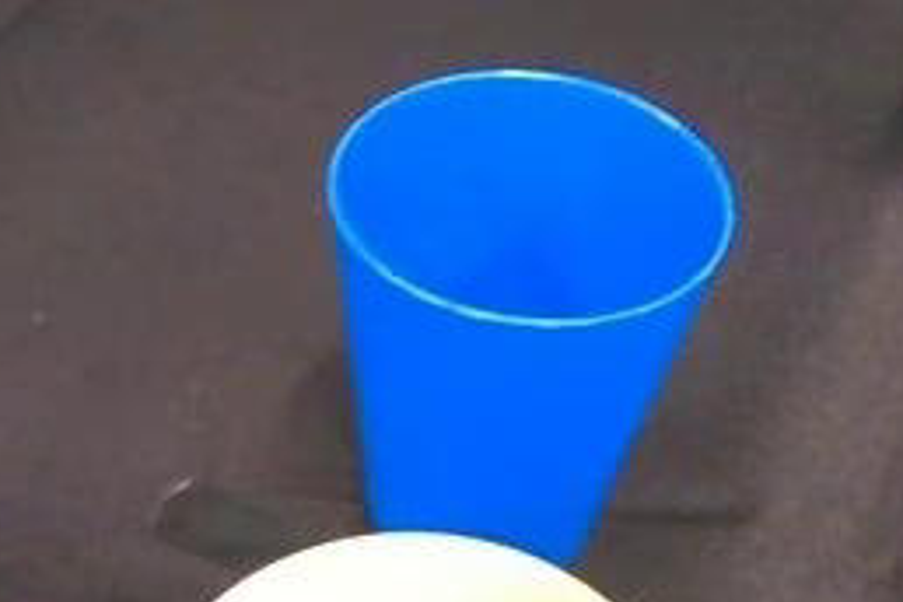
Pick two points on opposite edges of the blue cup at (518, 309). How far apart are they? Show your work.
Physical size ≈ 5.3 cm
Endpoints: (345, 276), (681, 341)
Apparent size = √((681 - 345)² + (341 - 276)²) = 342 px
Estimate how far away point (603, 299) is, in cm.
25.6
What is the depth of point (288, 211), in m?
0.345
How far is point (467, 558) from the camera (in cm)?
16.8
